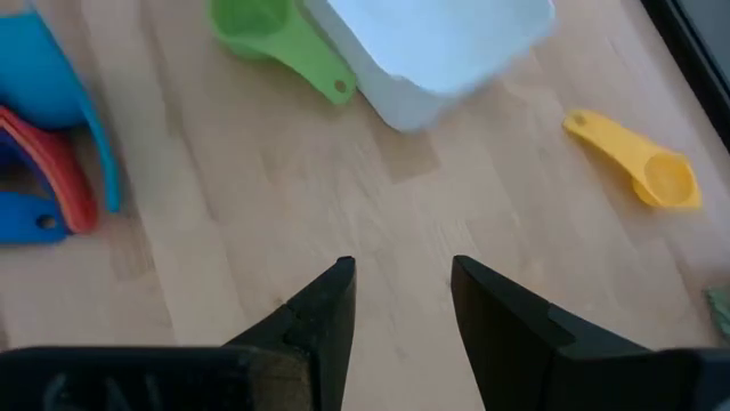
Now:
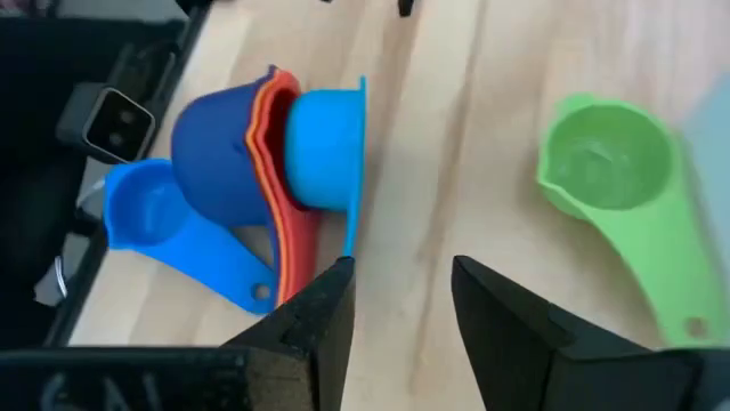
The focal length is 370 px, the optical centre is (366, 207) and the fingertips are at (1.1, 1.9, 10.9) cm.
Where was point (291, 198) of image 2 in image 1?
[31, 125]
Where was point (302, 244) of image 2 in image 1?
[67, 169]
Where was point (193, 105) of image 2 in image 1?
out of view
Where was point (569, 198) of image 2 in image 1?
[248, 42]
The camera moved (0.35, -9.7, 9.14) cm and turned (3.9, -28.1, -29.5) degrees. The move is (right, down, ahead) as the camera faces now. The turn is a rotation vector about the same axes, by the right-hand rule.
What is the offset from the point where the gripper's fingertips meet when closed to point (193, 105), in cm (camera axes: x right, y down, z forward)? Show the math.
Same point in image 1: out of view, so can't triangulate
Depth ≈ 19.8 cm
Right of the camera = (x - centre x) · depth / focal length = (193 - 366) · 19.8 / 370 = -9.3 cm
Down from the camera = (y - centre y) · depth / focal length = (105 - 207) · 19.8 / 370 = -5.5 cm
Offset = (right, down, depth) - fingertips = (-9.3, -5.5, 19.8) - (1.1, 1.9, 10.9) = (-10.4, -7.4, 8.9) cm
Would closing now pinch that exact spot? no
